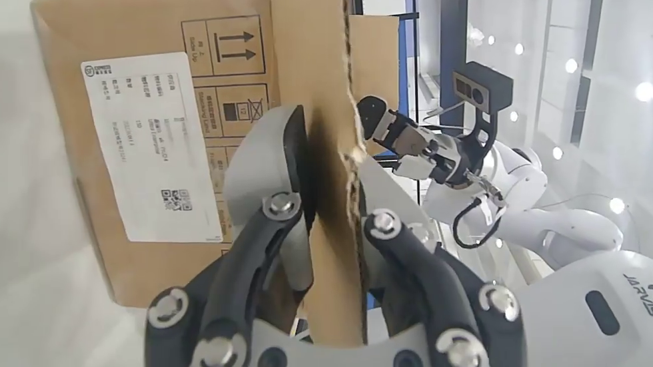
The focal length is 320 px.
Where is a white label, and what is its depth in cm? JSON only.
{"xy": [142, 98], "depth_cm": 18.3}
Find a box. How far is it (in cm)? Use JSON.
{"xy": [162, 74], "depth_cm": 17.7}
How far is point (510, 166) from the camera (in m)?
0.421
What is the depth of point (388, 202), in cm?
9.8
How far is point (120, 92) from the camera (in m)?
0.183
